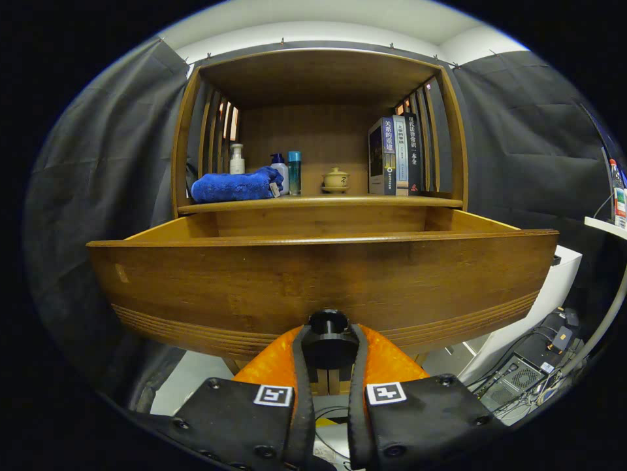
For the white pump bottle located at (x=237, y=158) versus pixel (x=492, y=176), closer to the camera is the white pump bottle located at (x=237, y=158).
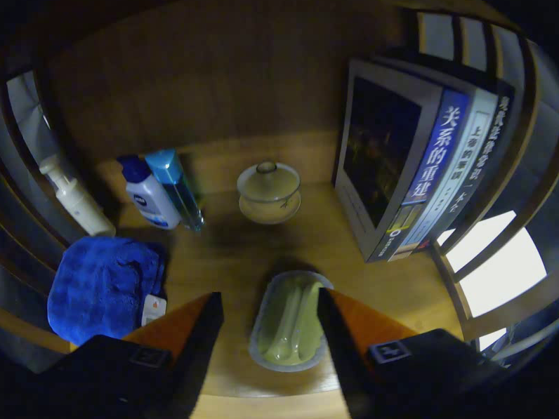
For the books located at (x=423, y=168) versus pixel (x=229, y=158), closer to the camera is the books located at (x=423, y=168).
